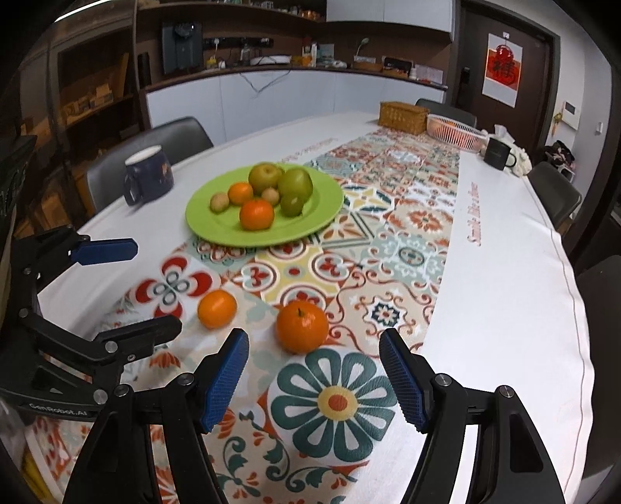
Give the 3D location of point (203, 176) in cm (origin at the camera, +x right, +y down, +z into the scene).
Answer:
(-21.6, -17.8, 41.2)

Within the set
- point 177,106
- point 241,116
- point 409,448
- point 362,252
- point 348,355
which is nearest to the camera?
point 409,448

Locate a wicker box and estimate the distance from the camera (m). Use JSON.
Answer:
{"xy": [402, 116], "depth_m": 0.683}

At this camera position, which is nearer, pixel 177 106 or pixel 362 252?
pixel 362 252

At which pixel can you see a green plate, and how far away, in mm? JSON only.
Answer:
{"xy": [322, 217], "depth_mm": 277}

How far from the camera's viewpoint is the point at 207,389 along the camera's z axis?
71mm

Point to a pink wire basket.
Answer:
(456,132)

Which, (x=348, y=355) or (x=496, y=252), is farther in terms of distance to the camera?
(x=496, y=252)

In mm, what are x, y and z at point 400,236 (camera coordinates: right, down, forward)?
(109, -38, 286)

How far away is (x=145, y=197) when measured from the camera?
0.338 m

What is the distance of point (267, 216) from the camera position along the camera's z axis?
0.261 meters

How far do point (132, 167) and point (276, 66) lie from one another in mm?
1259

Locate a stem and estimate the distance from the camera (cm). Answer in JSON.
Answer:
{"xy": [300, 314], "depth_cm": 16.7}

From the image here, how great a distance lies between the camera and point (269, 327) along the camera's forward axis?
7.73 inches

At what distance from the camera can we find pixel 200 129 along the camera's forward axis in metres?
0.535

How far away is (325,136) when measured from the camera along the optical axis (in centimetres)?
59.5

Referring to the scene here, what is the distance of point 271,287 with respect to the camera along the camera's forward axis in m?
0.227

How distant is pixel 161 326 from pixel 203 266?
143 millimetres

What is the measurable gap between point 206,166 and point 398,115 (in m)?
0.665

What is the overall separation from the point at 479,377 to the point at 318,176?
0.341m

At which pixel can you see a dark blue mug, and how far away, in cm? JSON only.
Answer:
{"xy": [150, 175], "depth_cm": 31.9}

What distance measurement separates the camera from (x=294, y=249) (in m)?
0.264
